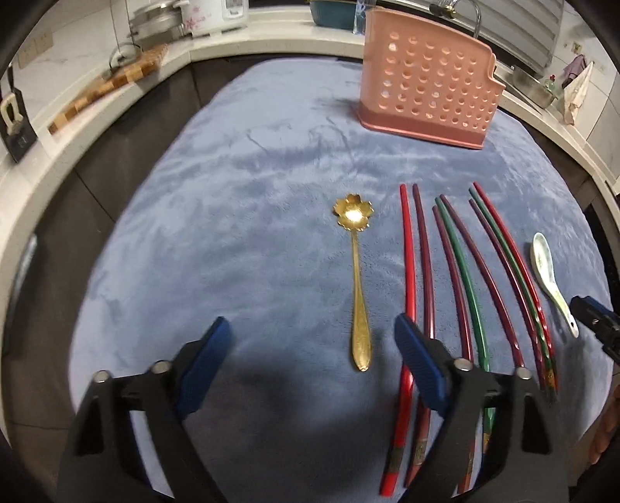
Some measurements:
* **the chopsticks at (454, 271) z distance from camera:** 0.155 m.
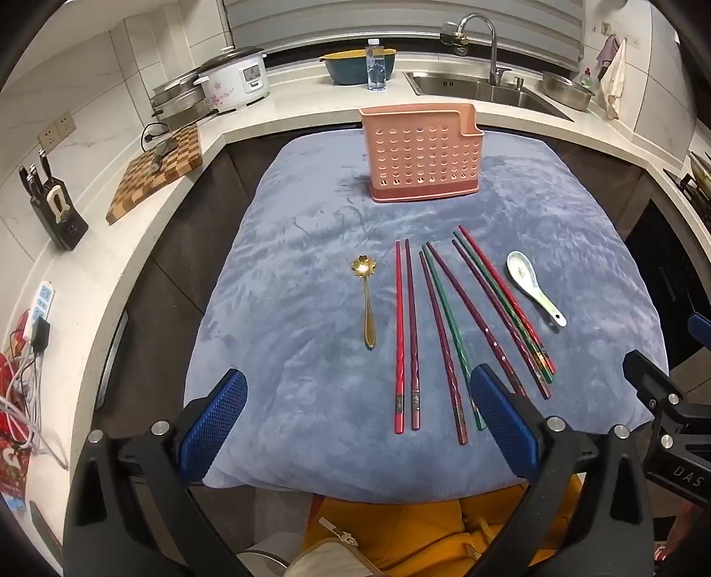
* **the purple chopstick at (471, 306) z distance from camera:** 0.297 m.
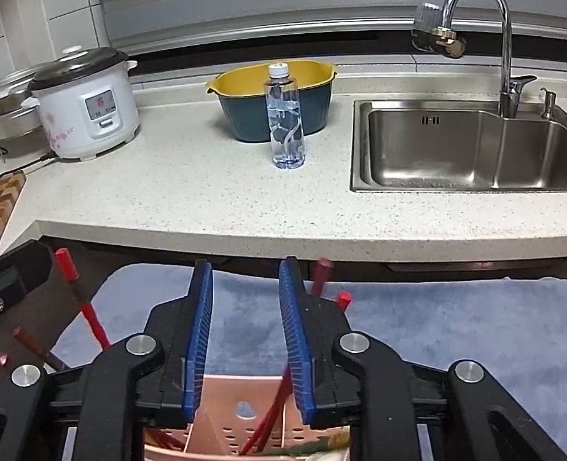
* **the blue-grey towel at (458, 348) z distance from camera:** 0.386 m.
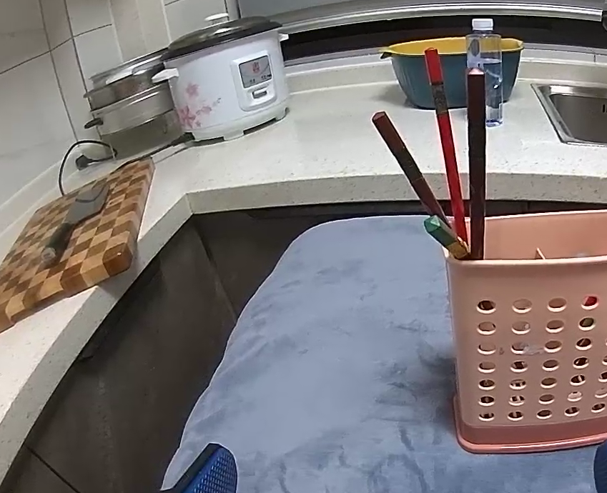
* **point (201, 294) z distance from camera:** 0.734 m.
